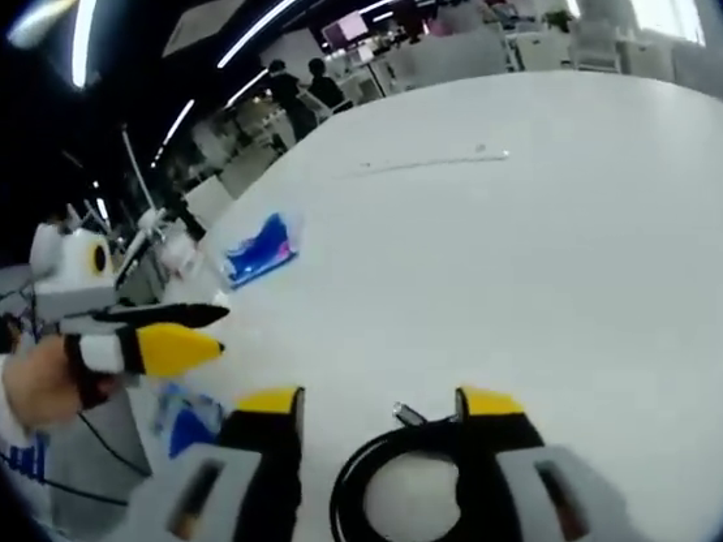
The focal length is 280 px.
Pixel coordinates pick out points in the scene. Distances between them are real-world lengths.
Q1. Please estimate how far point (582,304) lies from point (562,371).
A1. 5.4cm

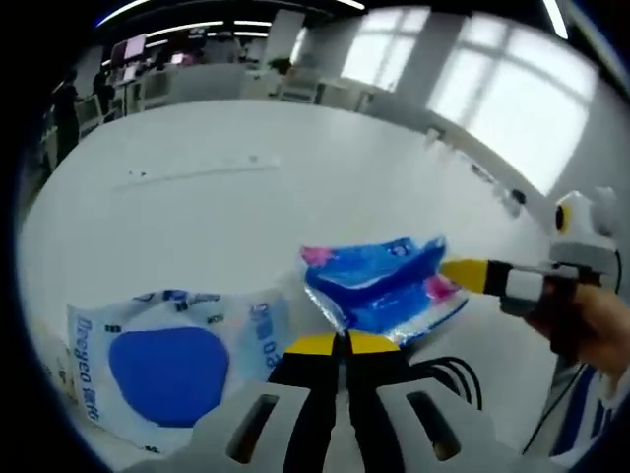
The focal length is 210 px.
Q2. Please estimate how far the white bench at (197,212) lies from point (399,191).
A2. 33.9cm

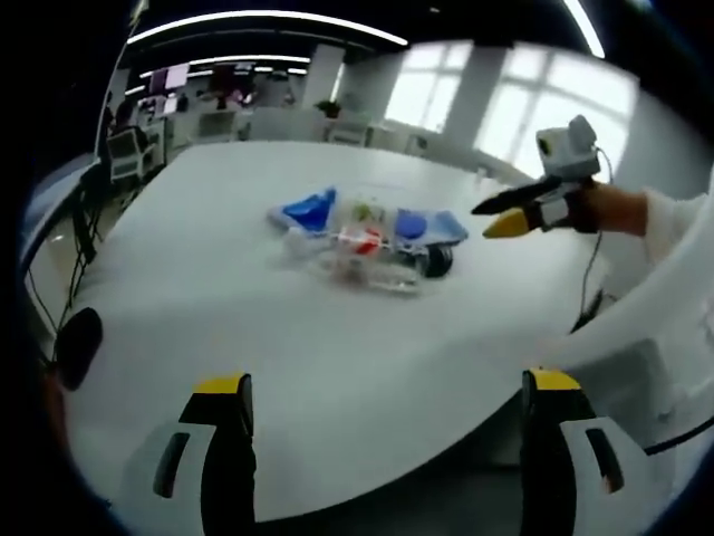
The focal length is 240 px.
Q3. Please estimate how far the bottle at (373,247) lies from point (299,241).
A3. 9.4cm

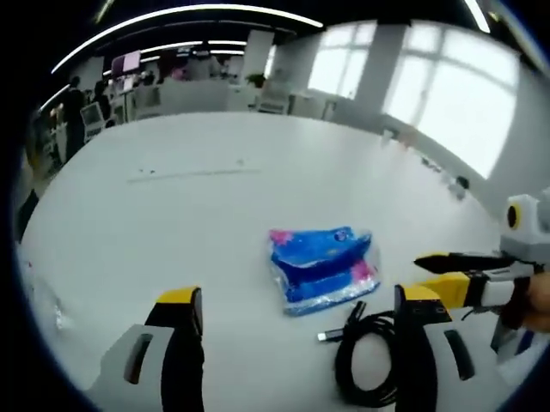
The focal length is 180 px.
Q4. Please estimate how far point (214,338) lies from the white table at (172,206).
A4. 20.2cm

